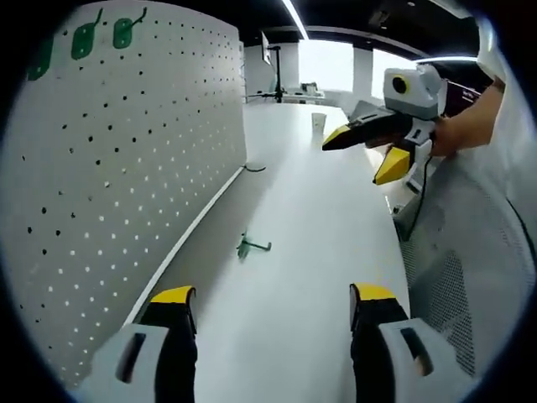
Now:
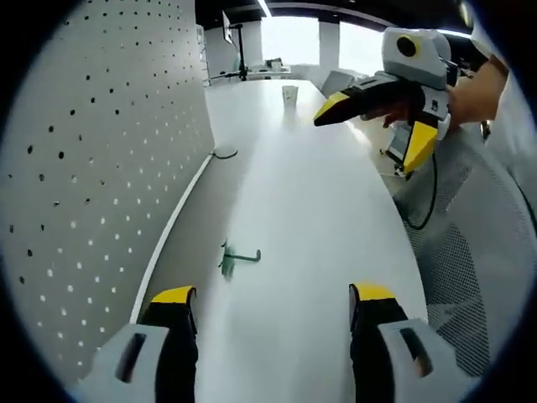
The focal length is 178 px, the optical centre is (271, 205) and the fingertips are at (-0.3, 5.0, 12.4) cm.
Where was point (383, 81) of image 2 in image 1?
[382, 115]
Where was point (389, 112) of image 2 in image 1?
[391, 141]
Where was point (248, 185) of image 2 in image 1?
[271, 195]
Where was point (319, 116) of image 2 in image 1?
[326, 143]
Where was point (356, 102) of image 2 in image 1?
[356, 133]
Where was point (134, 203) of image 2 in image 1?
[167, 201]
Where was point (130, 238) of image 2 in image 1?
[159, 228]
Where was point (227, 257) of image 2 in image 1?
[244, 243]
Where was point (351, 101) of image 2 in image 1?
[352, 132]
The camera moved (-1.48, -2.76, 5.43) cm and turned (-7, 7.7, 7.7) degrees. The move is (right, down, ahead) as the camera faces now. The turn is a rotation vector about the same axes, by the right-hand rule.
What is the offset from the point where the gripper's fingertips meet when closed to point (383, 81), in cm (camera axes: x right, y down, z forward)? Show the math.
Same point in image 1: (382, 115)
Lens distortion: too large to triangulate
Depth ≈ 13.3 cm
Right of the camera ≈ 12.5 cm
Down from the camera ≈ -13.8 cm
Offset = (right, down, depth) - fingertips = (12.5, -13.8, 13.3) - (-0.3, 5.0, 12.4) = (12.8, -18.8, 0.9) cm
Is that point where the fingertips would close? no
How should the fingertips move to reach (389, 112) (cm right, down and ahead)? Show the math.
Same point in image 1: (391, 141)
Lens distortion: too large to triangulate
Depth ≈ 16.9 cm
Right of the camera ≈ 15.4 cm
Down from the camera ≈ -12.0 cm
Offset = (right, down, depth) - fingertips = (15.4, -12.0, 16.9) - (-0.3, 5.0, 12.4) = (15.7, -17.0, 4.5) cm
Is that point where the fingertips would close? no
